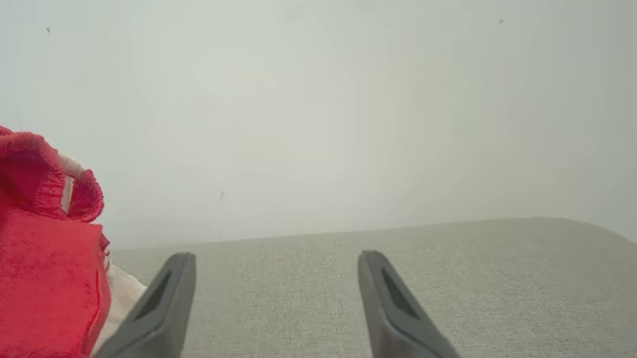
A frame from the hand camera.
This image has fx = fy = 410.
Could you estimate how far the surface at (348, 100) is from the camera? A rough figure will do. Reply in plain English. -> Seen from the camera, the surface at (348, 100) lies at a depth of 54 cm.
how much farther is the surface at (53, 121) compared to the surface at (349, 340)
A rough figure will do. Reply in plain English. -> The depth gap between the surface at (349, 340) and the farther surface at (53, 121) is 25 cm.
How far into the scene is the surface at (215, 32), counting from the camera? A rough figure will do. Reply in plain English. -> Judging by eye, the surface at (215, 32) is 50 cm from the camera.
I need the actual distance from the surface at (349, 340) to the surface at (563, 113), not the on-screen one. A rough figure will do. Reply in plain English. -> Measured in 3D, the distance from the surface at (349, 340) to the surface at (563, 113) is 45 cm.
How much extra distance from the camera does the surface at (563, 113) have compared with the surface at (213, 276)? A rough figure will do. Reply in plain English. -> Taking the surface at (213, 276) as the reference, the surface at (563, 113) is farther away by 20 cm.
